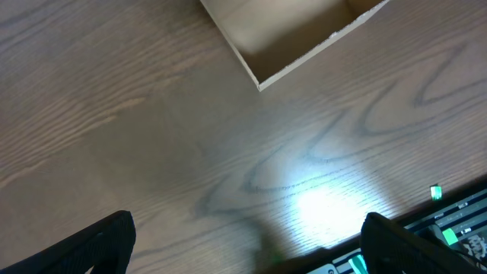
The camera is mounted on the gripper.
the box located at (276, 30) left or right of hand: Right
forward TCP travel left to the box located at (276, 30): 0.352 m
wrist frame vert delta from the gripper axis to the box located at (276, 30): Up 0.052 m
